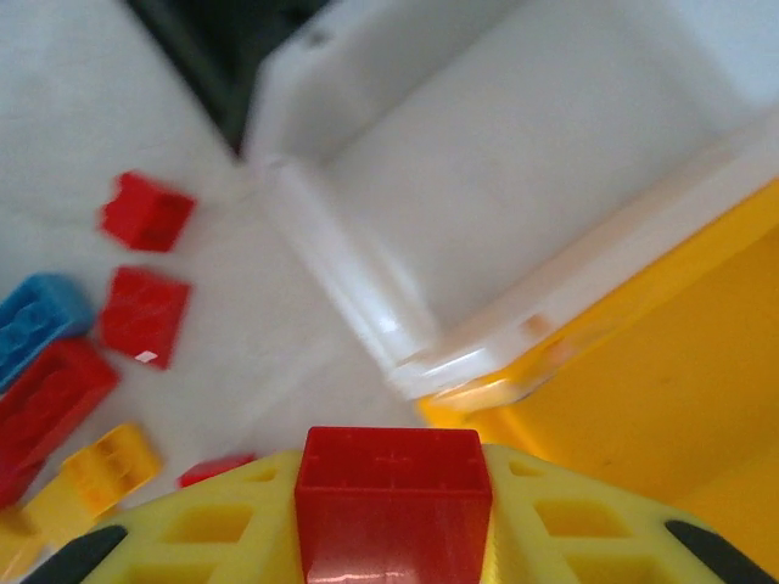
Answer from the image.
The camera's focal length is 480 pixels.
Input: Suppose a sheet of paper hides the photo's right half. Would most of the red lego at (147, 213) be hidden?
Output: no
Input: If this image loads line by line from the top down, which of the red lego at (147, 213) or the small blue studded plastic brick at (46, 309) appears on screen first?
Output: the red lego
